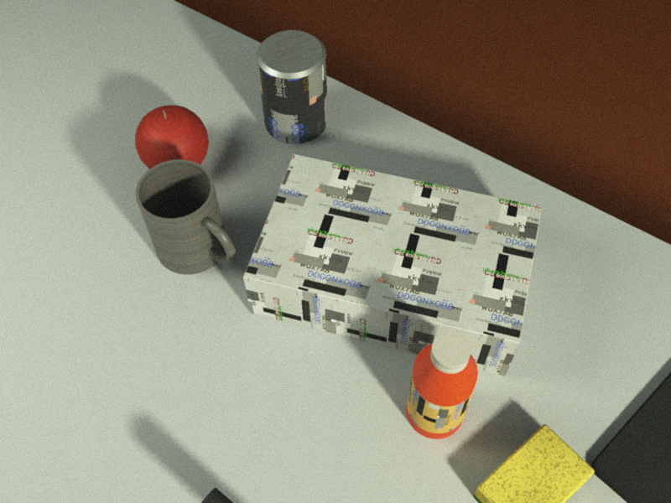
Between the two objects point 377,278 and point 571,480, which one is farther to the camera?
point 377,278

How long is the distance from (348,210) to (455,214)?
0.103 m

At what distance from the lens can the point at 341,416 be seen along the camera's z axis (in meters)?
0.699

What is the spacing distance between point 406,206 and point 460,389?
0.678 ft

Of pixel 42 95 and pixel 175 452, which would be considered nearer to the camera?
pixel 175 452

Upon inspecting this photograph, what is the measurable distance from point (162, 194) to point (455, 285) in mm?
309

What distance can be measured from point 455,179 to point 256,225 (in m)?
0.228

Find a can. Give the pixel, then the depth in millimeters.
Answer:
(293,86), 799 millimeters

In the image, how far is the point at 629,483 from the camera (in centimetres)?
65.5

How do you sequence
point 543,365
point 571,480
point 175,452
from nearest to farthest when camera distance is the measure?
point 571,480 < point 175,452 < point 543,365

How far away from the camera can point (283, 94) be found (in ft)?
2.656

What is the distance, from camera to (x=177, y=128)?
2.630 feet

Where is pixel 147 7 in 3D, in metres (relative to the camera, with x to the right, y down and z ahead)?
(-0.250, -0.324, 1.014)

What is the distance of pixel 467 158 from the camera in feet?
2.842

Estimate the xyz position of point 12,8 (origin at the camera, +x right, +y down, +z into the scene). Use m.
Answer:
(-0.431, -0.323, 1.016)

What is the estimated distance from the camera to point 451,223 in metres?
0.731

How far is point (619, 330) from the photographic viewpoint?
2.443 ft

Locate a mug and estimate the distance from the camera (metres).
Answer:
(190, 232), 0.727 metres

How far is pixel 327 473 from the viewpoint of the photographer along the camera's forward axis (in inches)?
26.38
